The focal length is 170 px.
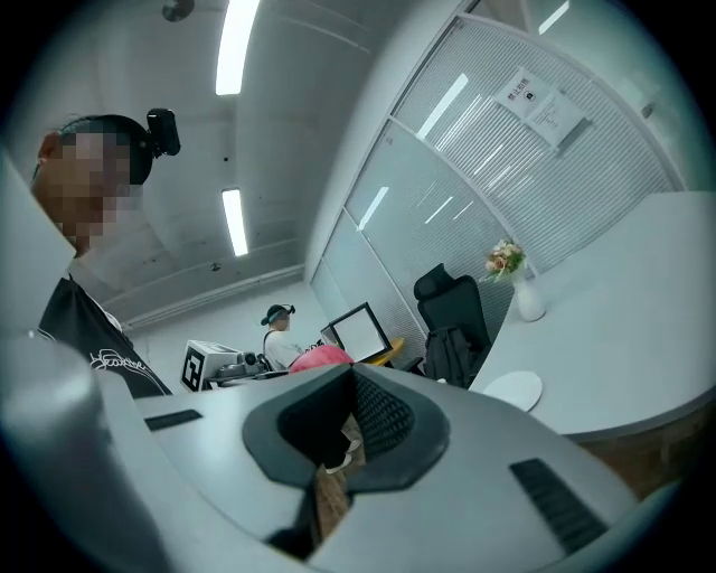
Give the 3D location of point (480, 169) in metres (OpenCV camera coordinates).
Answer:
(0.795, -0.729, 0.819)

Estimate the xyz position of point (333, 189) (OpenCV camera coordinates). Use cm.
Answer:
(-30.6, -126.1, 210.6)

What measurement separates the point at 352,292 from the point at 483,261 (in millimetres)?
1795

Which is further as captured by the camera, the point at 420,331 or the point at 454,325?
the point at 420,331

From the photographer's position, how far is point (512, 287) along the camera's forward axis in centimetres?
88.5

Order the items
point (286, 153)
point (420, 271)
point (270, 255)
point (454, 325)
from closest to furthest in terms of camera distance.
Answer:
point (454, 325) → point (420, 271) → point (286, 153) → point (270, 255)

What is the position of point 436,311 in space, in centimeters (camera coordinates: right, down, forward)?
(60.0, 21.5, 118.5)

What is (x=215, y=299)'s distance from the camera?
2776 mm

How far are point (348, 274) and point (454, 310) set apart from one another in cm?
165.8

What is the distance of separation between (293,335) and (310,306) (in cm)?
76.8

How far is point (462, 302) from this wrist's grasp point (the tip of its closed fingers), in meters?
1.10

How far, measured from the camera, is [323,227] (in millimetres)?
2610

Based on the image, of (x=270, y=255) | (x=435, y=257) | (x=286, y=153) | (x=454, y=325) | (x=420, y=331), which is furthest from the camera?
(x=270, y=255)

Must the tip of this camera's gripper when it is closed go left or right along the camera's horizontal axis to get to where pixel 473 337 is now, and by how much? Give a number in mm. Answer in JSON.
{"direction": "right", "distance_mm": 725}

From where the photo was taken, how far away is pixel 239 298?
3.31m

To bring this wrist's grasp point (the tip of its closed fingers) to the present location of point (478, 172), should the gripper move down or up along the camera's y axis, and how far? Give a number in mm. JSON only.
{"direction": "up", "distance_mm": 765}

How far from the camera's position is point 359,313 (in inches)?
58.59

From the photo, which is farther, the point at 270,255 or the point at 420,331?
the point at 270,255

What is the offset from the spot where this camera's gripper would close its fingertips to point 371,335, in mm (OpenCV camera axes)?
(140, 398, 1312)

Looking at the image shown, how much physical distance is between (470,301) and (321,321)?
10.665 ft

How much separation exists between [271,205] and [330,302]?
2.24 metres

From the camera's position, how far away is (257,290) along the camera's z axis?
139.65 inches

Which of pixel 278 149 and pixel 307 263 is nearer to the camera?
pixel 278 149

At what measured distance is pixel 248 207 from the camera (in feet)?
8.78

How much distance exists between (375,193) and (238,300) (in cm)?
350.8

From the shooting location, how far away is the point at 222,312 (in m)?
3.03

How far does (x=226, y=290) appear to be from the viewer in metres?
2.81
